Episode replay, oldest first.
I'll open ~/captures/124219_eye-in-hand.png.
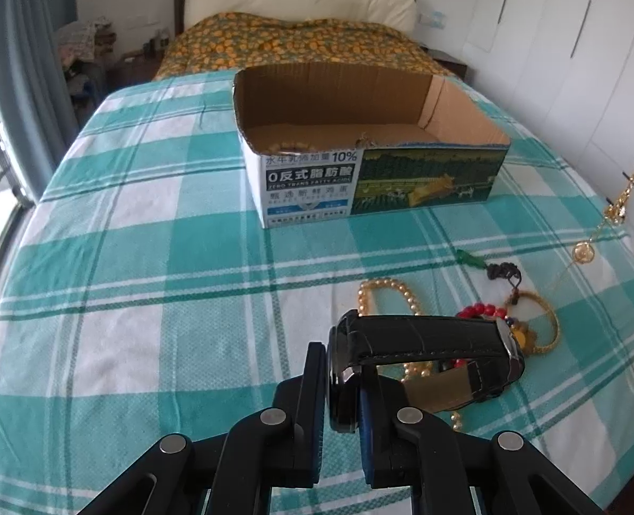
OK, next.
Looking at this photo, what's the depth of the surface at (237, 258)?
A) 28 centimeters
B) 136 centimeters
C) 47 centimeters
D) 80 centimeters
A)

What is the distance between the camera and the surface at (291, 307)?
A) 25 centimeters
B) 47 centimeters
A)

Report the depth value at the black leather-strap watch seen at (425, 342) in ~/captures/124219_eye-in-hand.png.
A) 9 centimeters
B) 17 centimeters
A)

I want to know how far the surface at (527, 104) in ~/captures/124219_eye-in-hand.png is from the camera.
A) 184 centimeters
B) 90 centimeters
A)

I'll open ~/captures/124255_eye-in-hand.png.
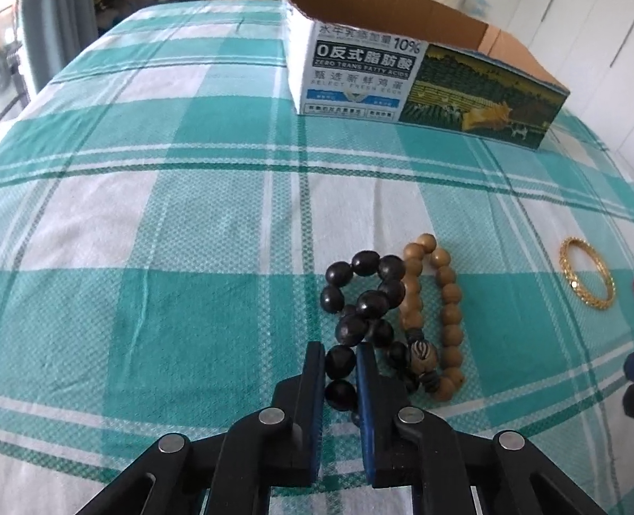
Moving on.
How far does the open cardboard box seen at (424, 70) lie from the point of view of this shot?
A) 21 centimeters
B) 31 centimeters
A)

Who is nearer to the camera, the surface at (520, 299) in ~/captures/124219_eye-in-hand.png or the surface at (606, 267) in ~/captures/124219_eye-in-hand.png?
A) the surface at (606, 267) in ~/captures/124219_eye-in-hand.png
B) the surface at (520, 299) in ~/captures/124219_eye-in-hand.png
B)

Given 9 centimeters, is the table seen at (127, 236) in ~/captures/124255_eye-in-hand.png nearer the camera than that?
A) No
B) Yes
A)

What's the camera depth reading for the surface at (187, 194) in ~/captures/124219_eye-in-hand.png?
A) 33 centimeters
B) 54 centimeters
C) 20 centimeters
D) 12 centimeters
A)

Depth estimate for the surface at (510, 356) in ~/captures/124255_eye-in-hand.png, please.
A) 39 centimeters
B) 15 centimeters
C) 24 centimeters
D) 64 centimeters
B)

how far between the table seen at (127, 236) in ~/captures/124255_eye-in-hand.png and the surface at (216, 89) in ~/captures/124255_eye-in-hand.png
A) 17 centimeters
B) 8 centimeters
A)

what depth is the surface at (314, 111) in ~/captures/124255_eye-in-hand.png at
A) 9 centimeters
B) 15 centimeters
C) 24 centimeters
C)

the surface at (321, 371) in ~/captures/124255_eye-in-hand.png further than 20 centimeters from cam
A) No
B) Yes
A)

